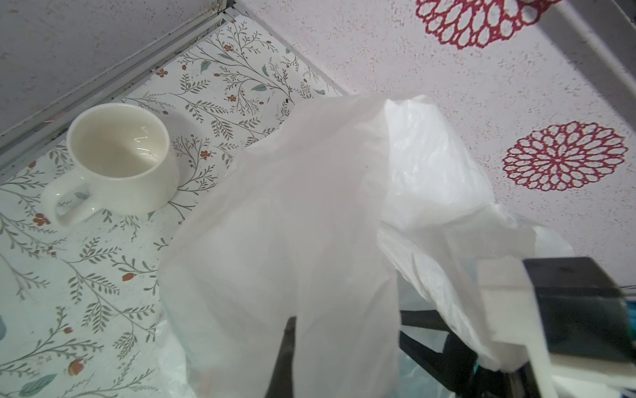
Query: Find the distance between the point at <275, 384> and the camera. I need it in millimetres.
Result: ~65 millimetres
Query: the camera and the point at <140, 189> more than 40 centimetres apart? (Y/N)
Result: N
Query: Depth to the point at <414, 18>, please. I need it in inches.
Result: ~16.6 inches
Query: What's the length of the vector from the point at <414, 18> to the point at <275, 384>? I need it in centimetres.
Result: ~52.9 centimetres
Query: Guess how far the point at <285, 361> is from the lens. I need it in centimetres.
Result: ~7.2 centimetres
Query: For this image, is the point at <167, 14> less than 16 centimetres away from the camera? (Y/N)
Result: N
